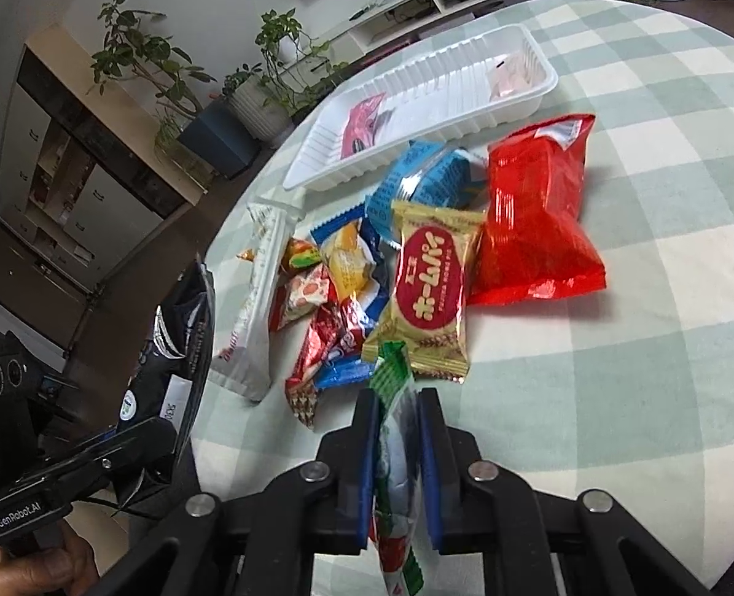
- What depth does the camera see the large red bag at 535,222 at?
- 16 centimeters.
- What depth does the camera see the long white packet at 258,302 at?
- 25 centimeters.
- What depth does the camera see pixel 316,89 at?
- 208 centimeters.
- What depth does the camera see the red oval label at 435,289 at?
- 18 centimeters.
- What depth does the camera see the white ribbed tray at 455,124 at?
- 27 centimeters.
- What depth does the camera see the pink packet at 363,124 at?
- 37 centimeters.
